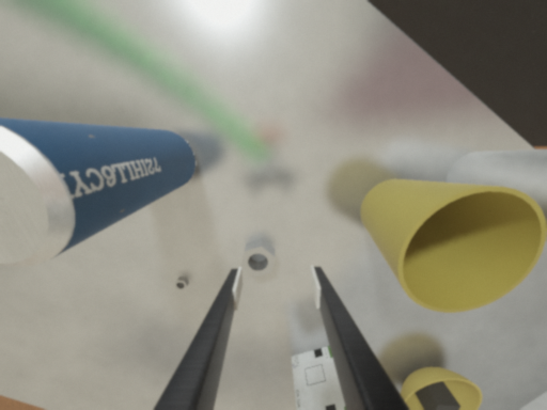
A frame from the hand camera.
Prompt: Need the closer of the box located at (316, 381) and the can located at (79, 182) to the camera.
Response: can

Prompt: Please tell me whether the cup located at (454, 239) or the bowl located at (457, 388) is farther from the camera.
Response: bowl

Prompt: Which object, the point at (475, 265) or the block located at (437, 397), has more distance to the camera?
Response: block located at (437, 397)

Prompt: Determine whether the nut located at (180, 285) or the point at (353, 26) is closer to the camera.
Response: point at (353, 26)

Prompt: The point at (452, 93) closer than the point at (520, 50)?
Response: Yes.

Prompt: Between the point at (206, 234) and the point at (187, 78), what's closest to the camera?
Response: point at (187, 78)

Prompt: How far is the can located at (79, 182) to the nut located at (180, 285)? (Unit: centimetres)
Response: 19.2

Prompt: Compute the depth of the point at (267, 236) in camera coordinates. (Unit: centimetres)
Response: 22.0

